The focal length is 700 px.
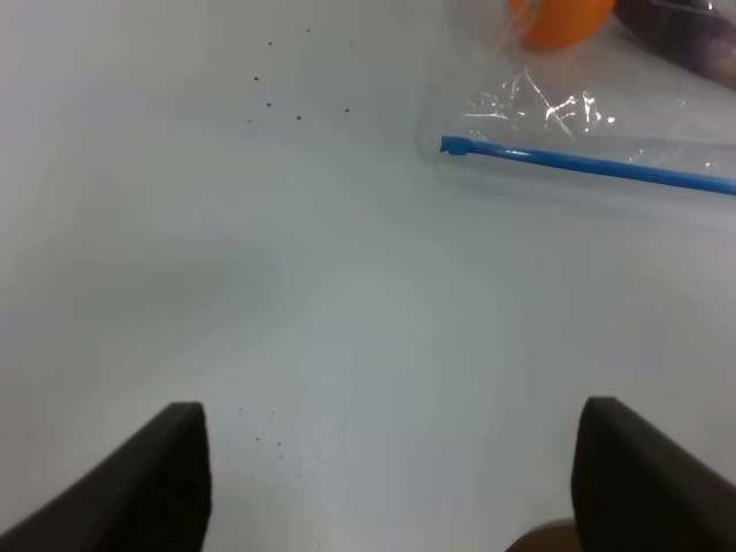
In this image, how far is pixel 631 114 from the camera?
0.500 meters

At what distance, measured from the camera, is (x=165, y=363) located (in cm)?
38.1

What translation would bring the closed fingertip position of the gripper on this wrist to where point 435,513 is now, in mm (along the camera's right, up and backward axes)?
(26, -84, -220)

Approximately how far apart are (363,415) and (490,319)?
9.6 cm

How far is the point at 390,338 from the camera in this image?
396 mm

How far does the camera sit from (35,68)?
484 millimetres

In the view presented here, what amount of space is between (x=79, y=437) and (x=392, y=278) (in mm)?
190

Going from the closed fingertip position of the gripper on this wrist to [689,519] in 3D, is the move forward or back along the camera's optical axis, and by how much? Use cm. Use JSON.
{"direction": "back", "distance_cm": 3.9}

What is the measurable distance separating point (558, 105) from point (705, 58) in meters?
0.124

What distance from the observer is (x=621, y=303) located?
1.373 feet

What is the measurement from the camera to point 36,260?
0.411 m

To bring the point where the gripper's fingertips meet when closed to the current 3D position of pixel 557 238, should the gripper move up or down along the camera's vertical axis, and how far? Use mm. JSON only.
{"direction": "up", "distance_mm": 57}

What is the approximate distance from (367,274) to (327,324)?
1.69 inches

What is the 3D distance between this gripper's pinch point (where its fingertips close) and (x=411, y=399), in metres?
0.254

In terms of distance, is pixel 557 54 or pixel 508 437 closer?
pixel 508 437

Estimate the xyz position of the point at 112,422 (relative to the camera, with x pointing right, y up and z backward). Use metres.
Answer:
(-0.134, -0.073, -0.359)

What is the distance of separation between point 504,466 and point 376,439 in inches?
2.61

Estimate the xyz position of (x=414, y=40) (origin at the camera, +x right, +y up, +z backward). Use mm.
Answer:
(30, 179, -525)

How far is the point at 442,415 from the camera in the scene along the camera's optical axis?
0.370m

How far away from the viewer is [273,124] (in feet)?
1.557

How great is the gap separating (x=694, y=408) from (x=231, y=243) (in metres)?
0.279

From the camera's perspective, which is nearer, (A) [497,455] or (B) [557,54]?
(A) [497,455]

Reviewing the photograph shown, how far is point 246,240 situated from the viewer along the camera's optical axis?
1.402ft

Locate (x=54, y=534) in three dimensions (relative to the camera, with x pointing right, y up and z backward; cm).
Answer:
(-3.7, -2.9, -8.1)
